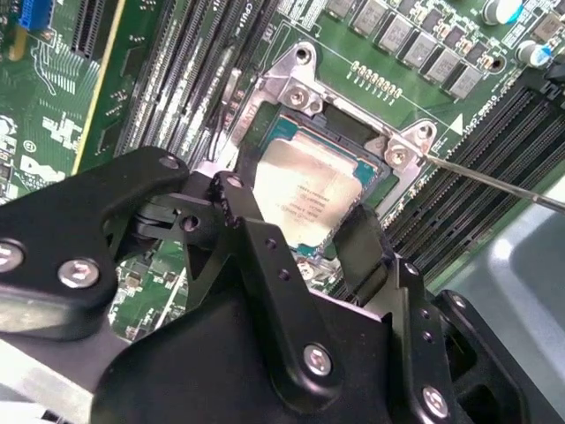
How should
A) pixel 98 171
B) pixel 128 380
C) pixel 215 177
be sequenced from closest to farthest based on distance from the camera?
pixel 128 380 < pixel 98 171 < pixel 215 177

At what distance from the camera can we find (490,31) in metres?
0.121

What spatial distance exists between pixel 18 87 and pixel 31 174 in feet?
0.128

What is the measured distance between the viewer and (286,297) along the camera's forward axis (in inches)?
2.85

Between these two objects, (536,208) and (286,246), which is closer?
(286,246)

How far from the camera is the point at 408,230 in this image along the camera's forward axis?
16.3 centimetres

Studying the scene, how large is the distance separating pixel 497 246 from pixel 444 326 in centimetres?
8.1

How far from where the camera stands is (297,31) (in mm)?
123

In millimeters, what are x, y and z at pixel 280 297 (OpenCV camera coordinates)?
(0, 18, 71)

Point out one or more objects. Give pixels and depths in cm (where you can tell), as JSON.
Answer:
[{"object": "cpu", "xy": [305, 189], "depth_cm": 14.5}, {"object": "socket", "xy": [296, 93], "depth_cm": 12.8}, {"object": "thin wire lever", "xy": [494, 181]}]

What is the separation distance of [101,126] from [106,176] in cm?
4.2

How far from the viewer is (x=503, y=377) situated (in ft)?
0.288

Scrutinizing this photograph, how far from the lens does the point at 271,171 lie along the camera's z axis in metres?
0.142

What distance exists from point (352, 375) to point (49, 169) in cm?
15.4

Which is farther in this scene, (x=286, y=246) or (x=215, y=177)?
(x=215, y=177)

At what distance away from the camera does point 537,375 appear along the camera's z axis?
125 millimetres

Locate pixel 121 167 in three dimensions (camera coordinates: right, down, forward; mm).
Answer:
(-42, -11, 91)

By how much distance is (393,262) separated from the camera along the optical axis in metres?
0.119
